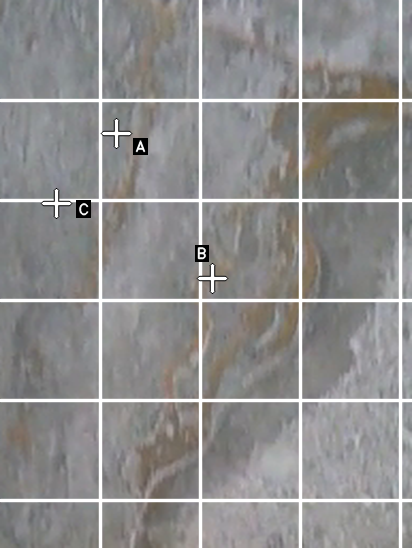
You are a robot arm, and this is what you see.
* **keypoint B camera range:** 8 inches
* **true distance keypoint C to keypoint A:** 1 inch
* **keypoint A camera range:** 8 inches
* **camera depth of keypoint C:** 8 inches
